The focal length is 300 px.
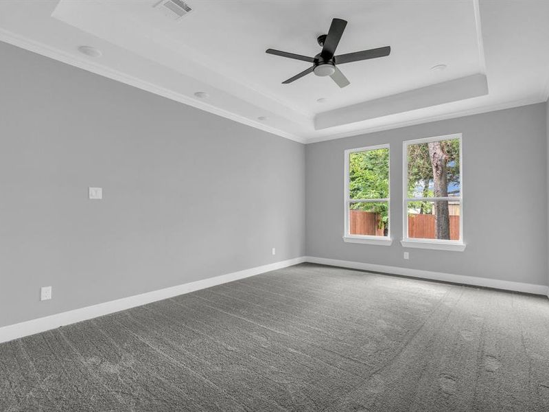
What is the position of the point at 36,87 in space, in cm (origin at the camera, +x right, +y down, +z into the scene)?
(-222, -110, 275)

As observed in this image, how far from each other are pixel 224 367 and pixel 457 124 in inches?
188

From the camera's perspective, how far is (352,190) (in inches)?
235

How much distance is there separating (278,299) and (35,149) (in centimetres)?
303

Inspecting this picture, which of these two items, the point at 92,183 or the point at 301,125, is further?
the point at 301,125

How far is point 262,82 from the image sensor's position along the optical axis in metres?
4.10

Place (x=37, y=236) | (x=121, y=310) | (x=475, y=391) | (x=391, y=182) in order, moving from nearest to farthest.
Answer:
(x=475, y=391) < (x=37, y=236) < (x=121, y=310) < (x=391, y=182)

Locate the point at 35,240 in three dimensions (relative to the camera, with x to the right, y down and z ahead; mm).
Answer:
(-2191, 318, 2701)

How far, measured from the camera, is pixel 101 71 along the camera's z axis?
320cm

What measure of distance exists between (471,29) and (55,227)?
4.43 m

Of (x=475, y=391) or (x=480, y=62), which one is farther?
(x=480, y=62)

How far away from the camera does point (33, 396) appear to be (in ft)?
5.83

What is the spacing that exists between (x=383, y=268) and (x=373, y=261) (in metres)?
0.21

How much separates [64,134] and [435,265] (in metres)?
5.35

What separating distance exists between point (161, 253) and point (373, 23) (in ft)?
11.2

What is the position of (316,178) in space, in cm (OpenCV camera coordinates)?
(86, -57, 635)

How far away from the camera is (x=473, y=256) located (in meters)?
4.62

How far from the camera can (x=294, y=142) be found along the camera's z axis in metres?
6.23

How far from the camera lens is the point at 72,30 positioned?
8.34 feet

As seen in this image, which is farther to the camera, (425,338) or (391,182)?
(391,182)

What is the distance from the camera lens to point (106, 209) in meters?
3.23

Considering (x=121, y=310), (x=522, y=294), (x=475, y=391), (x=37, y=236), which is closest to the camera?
(x=475, y=391)

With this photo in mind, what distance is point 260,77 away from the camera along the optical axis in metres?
3.94
